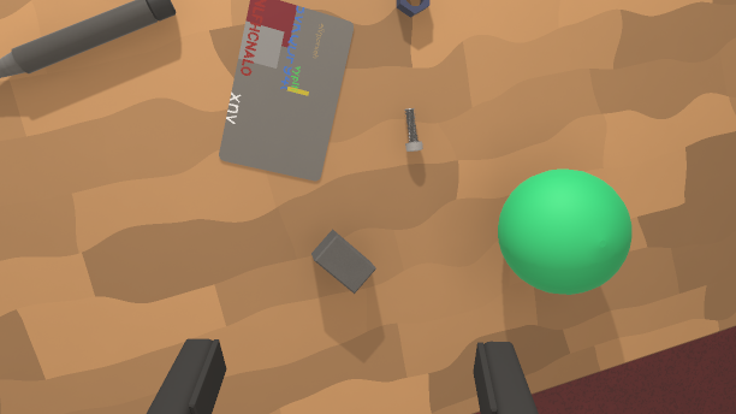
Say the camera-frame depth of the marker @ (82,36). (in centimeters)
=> Approximately 22.8 cm.
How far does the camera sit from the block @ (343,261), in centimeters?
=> I'd say 25.8 cm.
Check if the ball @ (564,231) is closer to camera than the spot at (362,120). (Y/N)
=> Y
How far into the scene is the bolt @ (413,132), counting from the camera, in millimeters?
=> About 270 mm.
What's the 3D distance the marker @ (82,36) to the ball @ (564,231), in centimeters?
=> Approximately 24.1 cm.
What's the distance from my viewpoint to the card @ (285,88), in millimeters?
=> Depth: 259 mm.
